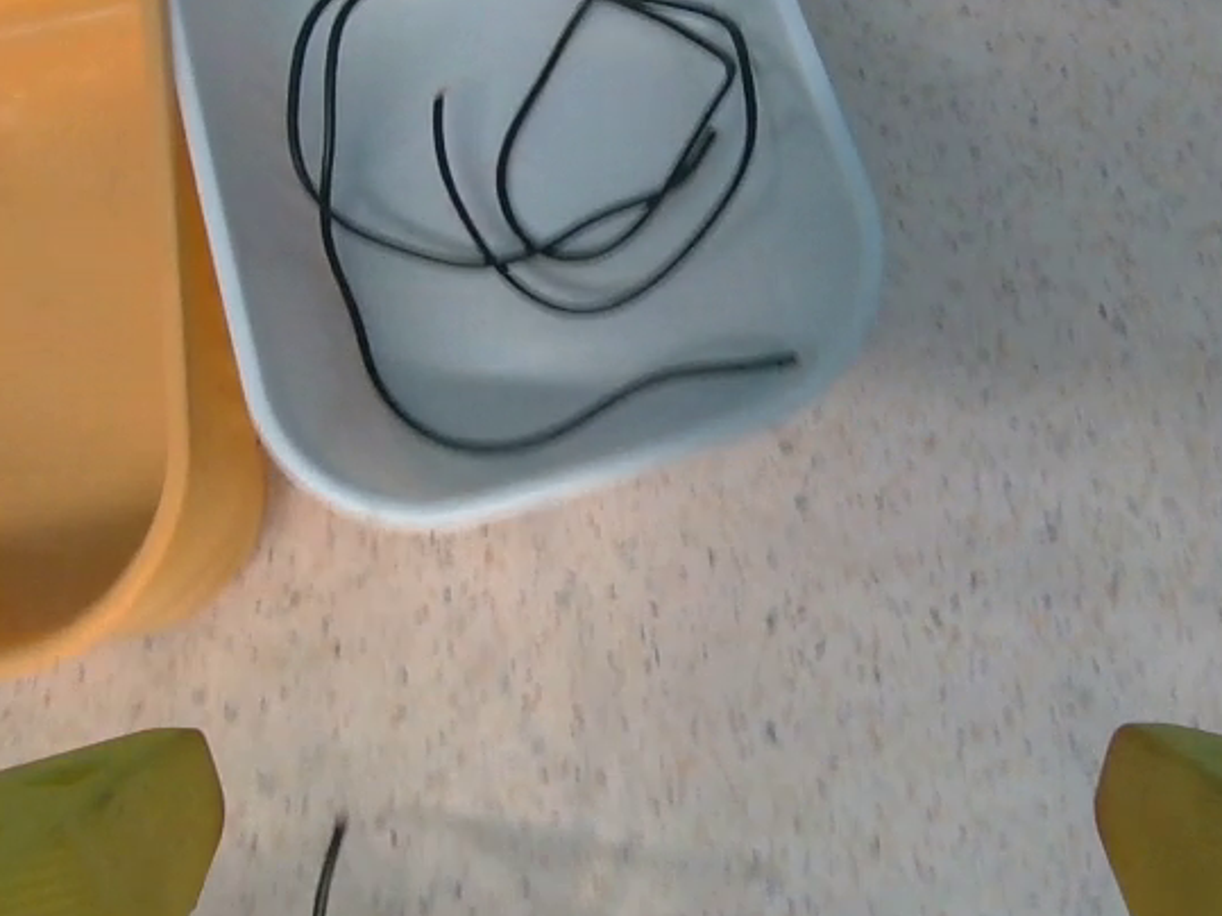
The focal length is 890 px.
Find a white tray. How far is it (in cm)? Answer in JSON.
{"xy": [486, 363], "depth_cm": 28.0}
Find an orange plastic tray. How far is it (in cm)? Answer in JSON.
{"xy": [91, 470], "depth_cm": 28.0}
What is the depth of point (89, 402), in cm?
28.5
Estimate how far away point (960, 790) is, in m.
0.250
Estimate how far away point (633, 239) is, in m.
0.285
